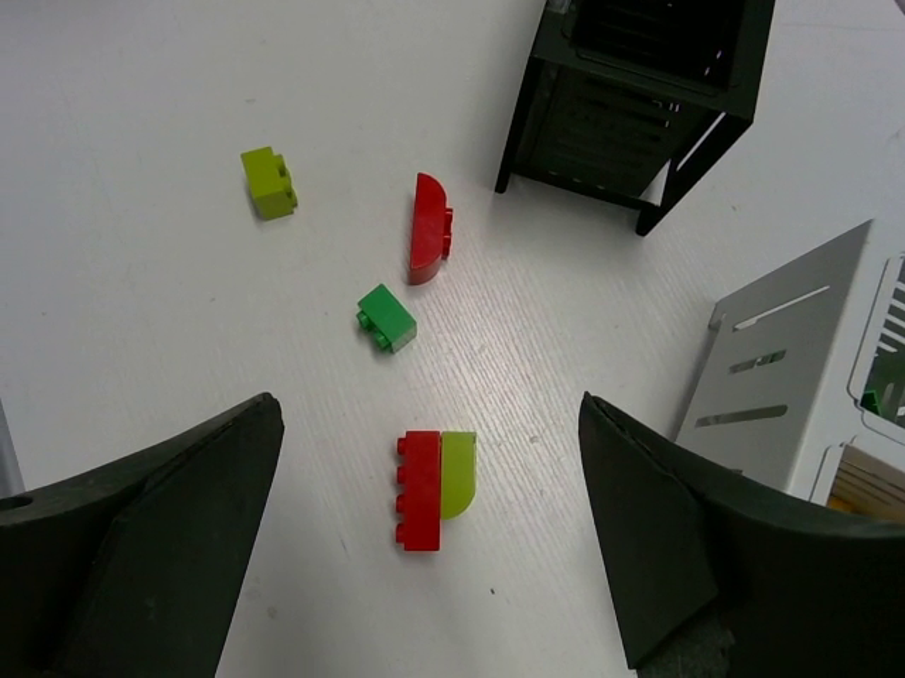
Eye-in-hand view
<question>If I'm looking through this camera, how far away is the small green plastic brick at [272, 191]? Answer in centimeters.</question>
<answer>33.4 cm.</answer>
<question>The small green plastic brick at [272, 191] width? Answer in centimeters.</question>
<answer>2.5 cm.</answer>
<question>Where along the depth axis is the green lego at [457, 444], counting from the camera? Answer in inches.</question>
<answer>12.1 in.</answer>
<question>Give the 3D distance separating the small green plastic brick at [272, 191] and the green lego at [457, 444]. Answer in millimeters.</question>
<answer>188 mm.</answer>
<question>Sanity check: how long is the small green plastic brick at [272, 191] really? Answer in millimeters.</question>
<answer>42 mm.</answer>
